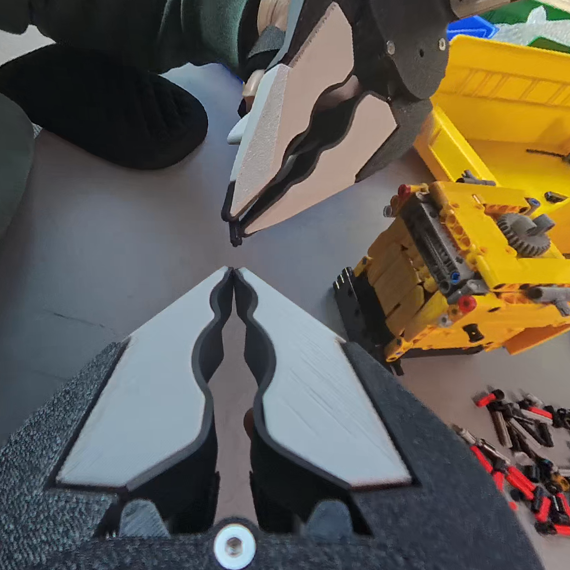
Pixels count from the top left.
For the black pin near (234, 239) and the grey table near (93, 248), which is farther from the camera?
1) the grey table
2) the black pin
1

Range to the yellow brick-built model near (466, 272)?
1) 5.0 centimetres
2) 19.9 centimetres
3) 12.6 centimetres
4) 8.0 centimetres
2

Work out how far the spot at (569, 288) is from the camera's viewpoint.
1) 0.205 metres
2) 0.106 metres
1

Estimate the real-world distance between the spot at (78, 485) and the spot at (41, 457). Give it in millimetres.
10 millimetres

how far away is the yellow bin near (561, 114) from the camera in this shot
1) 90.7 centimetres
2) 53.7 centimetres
2

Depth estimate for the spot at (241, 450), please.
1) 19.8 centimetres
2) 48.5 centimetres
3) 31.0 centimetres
1

